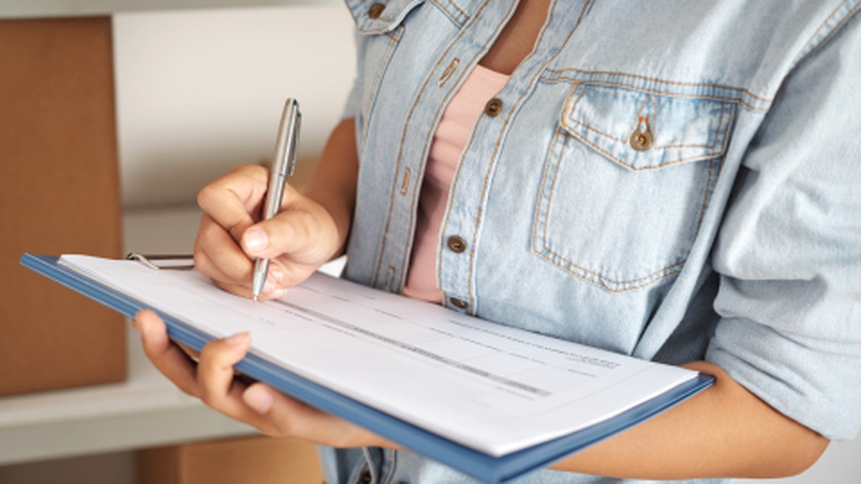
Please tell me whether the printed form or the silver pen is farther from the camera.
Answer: The silver pen.
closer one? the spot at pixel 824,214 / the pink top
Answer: The spot at pixel 824,214.
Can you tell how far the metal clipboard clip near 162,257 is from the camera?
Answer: 70.6 cm.
